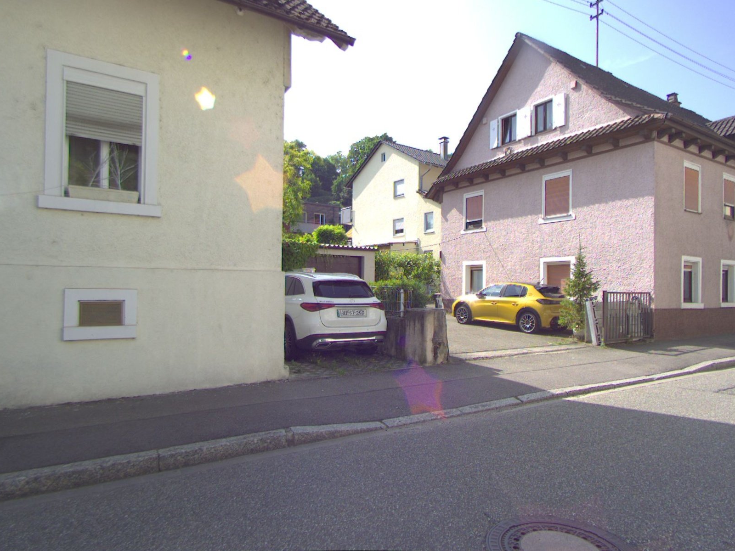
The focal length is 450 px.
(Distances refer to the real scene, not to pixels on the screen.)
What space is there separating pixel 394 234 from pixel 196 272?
27.3m

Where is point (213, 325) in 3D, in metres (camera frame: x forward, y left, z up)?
(6.36, 2.18, -0.68)

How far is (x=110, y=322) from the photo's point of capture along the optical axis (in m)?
5.67

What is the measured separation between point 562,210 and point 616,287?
2919 mm

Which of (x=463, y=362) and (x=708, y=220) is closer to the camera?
(x=463, y=362)

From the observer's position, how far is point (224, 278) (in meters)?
6.43

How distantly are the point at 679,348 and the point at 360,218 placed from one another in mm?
27688

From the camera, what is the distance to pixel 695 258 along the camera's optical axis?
1387 cm

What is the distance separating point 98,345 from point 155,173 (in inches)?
88.8

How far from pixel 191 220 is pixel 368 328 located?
3.70 meters

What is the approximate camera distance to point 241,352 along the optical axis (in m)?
6.51

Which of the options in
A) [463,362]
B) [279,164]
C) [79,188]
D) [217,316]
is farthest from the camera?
[463,362]

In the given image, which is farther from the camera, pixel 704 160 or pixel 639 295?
pixel 704 160

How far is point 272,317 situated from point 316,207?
159 feet

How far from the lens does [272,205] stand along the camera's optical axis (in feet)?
22.5

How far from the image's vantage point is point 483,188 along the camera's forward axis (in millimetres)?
17356

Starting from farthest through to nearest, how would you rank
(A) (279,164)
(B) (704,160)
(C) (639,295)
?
(B) (704,160), (C) (639,295), (A) (279,164)

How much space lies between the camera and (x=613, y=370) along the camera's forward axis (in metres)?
8.40

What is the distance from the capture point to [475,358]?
28.7 feet

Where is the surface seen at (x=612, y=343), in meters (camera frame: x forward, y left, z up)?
(11.09, -5.93, -1.59)

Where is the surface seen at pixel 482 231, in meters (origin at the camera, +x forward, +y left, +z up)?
(17.37, -4.37, 1.61)

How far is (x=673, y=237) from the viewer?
1310 centimetres
